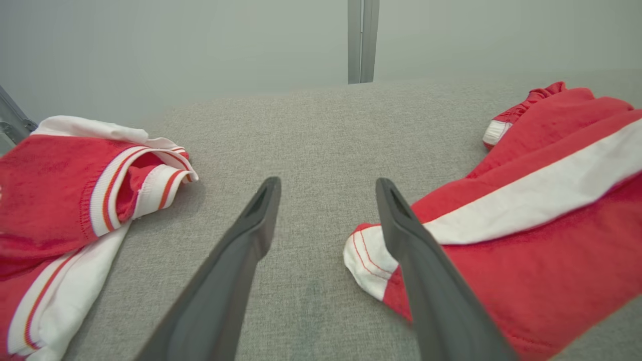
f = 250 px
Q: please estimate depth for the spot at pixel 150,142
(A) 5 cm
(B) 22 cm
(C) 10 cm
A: (B) 22 cm
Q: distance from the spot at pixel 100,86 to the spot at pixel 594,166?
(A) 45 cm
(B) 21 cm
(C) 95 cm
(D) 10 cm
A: (C) 95 cm
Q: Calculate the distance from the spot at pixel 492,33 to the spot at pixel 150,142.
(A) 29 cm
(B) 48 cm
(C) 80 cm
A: (C) 80 cm
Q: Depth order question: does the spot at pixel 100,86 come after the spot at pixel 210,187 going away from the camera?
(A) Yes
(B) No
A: (A) Yes
